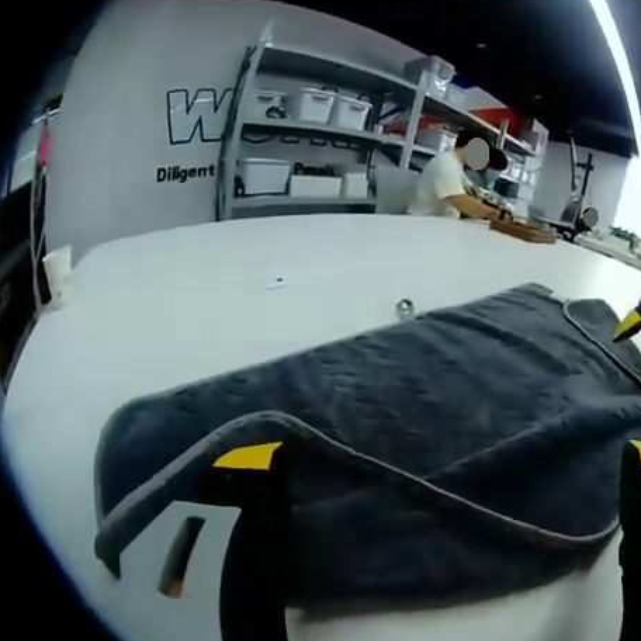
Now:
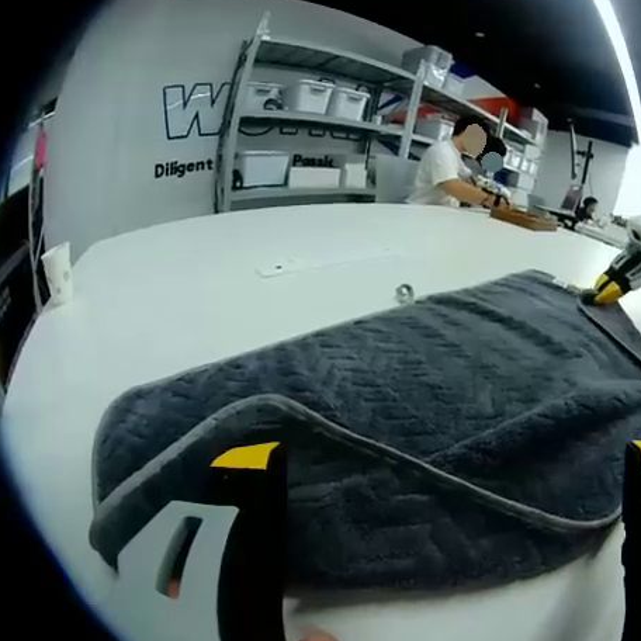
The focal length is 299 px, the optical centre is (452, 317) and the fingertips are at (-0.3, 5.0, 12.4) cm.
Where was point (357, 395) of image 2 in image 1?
[357, 412]
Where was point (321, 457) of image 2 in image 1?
[322, 474]
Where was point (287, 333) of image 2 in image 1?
[288, 348]
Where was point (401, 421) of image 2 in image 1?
[400, 438]
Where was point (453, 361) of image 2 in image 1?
[452, 379]
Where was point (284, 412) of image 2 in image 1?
[286, 429]
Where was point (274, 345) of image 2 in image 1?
[276, 359]
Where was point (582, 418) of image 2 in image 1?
[579, 435]
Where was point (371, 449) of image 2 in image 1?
[371, 466]
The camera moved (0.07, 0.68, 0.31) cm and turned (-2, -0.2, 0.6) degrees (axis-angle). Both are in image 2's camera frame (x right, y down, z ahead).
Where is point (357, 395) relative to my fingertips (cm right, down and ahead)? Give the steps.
Match in image 1: (357, 412)
Lens distortion: small
With the camera's turn undone = (357, 412) rotated by (2, 0.2, -0.6) degrees = (360, 402)
Disparity in y = 402 - 395 = 7 px, too small to triangulate
Estimated depth ≈ 19.7 cm
Right of the camera ≈ -6.6 cm
Down from the camera ≈ 5.5 cm
Offset = (right, down, depth) - fingertips = (-6.6, 5.5, 19.7) - (-0.3, 5.0, 12.4) = (-6.3, 0.5, 7.3) cm
Between the fingers? no
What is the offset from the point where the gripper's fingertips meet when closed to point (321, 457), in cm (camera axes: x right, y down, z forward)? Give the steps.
Match in image 1: (322, 474)
Lens distortion: too large to triangulate
Estimated depth ≈ 14.1 cm
Right of the camera ≈ -7.3 cm
Down from the camera ≈ 7.8 cm
Offset = (right, down, depth) - fingertips = (-7.3, 7.8, 14.1) - (-0.3, 5.0, 12.4) = (-7.0, 2.8, 1.7) cm
Between the fingers? no
